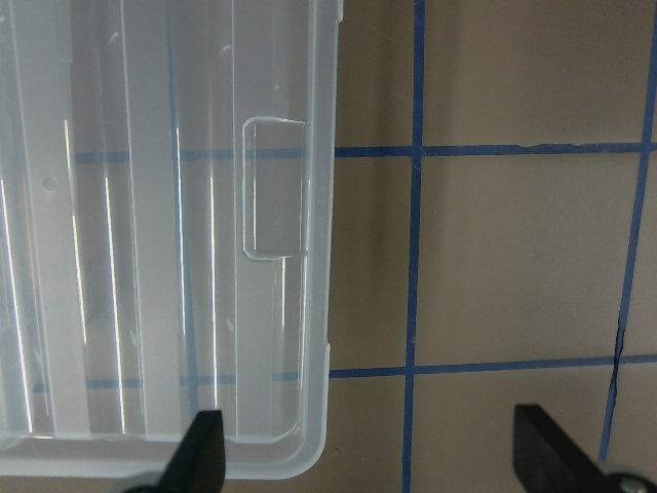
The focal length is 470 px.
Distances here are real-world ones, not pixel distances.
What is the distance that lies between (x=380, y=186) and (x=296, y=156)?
3.52 inches

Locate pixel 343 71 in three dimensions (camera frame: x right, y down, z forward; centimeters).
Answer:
(0.8, -16.4, 45.2)

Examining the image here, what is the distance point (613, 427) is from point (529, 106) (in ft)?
1.293

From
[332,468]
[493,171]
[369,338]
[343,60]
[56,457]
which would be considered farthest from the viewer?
[332,468]

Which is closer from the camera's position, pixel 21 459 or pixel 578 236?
pixel 21 459

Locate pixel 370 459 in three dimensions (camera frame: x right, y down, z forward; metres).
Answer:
(0.041, 0.252, 0.551)

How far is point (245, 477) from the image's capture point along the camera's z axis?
13.23 inches

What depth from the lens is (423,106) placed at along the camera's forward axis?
46.4cm

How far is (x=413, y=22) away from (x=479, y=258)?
9.64 inches

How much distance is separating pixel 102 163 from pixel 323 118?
0.280 meters

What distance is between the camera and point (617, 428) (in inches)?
22.23

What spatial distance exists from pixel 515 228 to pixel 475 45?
18.8 centimetres

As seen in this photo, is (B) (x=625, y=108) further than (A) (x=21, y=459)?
Yes

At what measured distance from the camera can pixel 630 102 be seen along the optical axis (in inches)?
18.75

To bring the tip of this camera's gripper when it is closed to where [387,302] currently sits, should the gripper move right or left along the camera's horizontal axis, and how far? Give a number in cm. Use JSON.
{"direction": "right", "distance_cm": 4.6}

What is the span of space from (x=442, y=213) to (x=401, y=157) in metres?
0.072

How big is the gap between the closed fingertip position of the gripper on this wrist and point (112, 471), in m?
0.273

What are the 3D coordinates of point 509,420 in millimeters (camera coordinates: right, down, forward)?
(204, 206, 551)

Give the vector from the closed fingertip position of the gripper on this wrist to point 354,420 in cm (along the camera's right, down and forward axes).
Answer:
(1.2, 14.1, 37.8)

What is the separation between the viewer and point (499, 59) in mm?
459

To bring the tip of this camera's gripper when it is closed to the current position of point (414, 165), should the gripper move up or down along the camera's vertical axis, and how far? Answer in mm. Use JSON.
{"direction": "up", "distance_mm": 138}

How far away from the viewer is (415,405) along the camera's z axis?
53.9 centimetres

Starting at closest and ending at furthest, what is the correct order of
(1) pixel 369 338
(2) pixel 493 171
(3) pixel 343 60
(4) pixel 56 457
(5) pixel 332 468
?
(4) pixel 56 457 → (3) pixel 343 60 → (2) pixel 493 171 → (1) pixel 369 338 → (5) pixel 332 468

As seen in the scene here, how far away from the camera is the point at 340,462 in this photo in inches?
21.63

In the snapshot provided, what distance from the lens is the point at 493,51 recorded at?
457mm

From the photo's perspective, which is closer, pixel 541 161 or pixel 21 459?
pixel 21 459

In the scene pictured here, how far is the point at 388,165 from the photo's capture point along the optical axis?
47.5 centimetres
